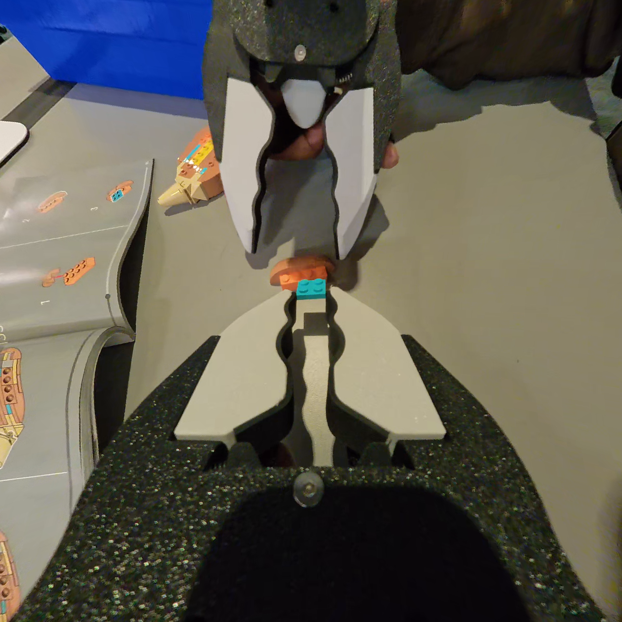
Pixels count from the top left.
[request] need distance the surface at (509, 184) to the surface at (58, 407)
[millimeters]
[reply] I'd say 335 mm.
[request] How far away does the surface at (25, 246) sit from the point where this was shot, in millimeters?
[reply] It's about 199 mm away.
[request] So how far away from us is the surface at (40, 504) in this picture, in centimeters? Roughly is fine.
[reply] Approximately 13 cm.
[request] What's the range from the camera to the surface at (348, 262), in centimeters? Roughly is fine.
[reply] Roughly 19 cm.
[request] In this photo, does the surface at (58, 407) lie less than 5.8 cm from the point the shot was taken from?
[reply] no
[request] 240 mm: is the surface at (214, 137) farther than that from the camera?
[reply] no
